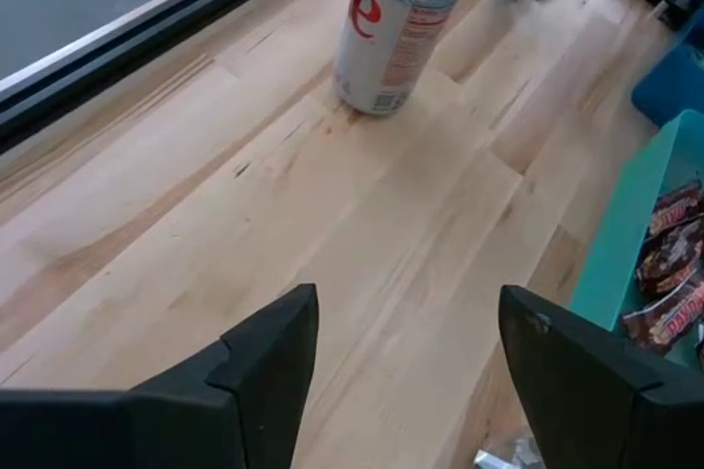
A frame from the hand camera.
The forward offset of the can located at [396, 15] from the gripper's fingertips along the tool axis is 19.3cm.
